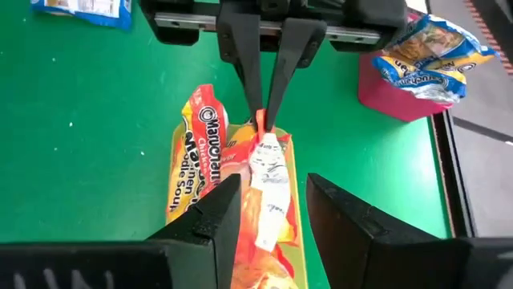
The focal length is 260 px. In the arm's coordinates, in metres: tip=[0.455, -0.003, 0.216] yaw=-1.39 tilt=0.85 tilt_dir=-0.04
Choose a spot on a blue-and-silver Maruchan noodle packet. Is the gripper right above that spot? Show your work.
Blue-and-silver Maruchan noodle packet: at (437, 51)
Going straight down, the gripper lands at: (246, 216)
Offset right in the image ≈ 0.261 m
Offset up in the image ≈ 0.229 m
Image right, in the arm's axes = (cos(yaw), sin(yaw)) = (cos(-1.39), sin(-1.39)) = (0.180, -0.984)
Image up, in the arm's axes = (-sin(yaw), cos(yaw)) = (0.984, 0.180)
Move = offset right × image right + offset up × image up = 0.261 × (0.180, -0.984) + 0.229 × (0.984, 0.180) = (0.272, -0.216) m
Target = tip + move = (0.455, -0.003) + (0.272, -0.216) = (0.727, -0.219) m
Distance to move = √(0.272² + (-0.216)²) = 0.347 m
Lined up (within 0.02 m)? 0.347 ≥ 0.02, so no
